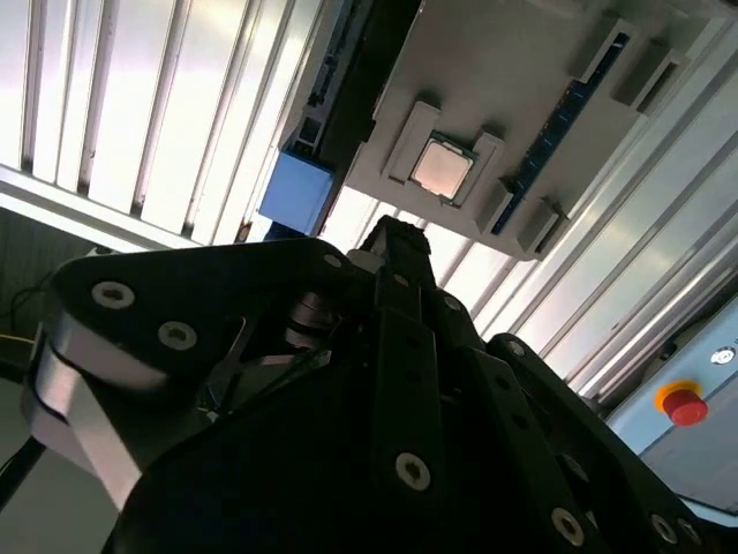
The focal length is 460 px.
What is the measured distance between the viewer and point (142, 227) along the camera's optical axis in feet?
1.155

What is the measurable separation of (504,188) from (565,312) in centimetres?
14.2

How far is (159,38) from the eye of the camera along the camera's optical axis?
0.284 meters

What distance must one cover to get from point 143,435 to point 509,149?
0.290 metres

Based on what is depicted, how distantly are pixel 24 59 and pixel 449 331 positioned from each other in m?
0.339

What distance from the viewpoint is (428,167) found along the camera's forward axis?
30.6 cm

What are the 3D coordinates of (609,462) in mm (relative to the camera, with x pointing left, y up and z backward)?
(-49, -38, -91)

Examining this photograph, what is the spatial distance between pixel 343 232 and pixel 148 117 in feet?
0.515

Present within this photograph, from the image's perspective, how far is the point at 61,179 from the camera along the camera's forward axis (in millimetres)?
334

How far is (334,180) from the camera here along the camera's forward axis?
164mm

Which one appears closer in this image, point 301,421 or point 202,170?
point 301,421

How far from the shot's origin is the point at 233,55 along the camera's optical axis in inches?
11.32

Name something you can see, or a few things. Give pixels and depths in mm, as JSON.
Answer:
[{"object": "tray", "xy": [484, 70], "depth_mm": 280}, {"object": "chip", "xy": [441, 167], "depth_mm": 304}]

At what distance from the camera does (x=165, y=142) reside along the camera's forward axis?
1.047 ft

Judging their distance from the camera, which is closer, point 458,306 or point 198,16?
point 458,306

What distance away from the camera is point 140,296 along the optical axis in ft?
0.251

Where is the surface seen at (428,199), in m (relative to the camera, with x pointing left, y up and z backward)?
(-0.043, 0.053, -0.323)
